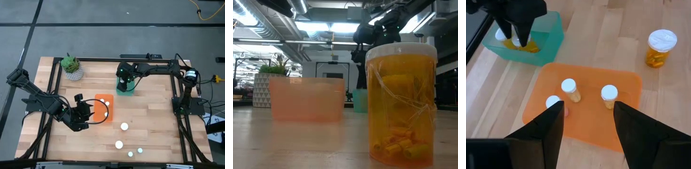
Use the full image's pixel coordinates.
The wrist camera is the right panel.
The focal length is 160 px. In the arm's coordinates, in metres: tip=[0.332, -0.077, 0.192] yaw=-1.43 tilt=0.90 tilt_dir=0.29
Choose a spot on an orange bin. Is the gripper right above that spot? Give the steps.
Orange bin: pixel (587, 79)
Where the gripper would land: (601, 151)
Gap right in the image ≈ -0.017 m
Gap up in the image ≈ 0.132 m
Image right, in the arm's axes = (cos(yaw), sin(yaw)) = (cos(-1.43), sin(-1.43)) = (0.140, -0.990)
Image up, in the arm's axes = (-sin(yaw), cos(yaw)) = (0.990, 0.140)
Move = gap right × image right + gap up × image up = -0.017 × (0.140, -0.990) + 0.132 × (0.990, 0.140) = (0.128, 0.035) m
Target = tip + move = (0.332, -0.077) + (0.128, 0.035) = (0.460, -0.042) m
Length of the move = √(0.128² + 0.035²) = 0.133 m
Lined up (within 0.02 m)? 0.133 ≥ 0.02, so no
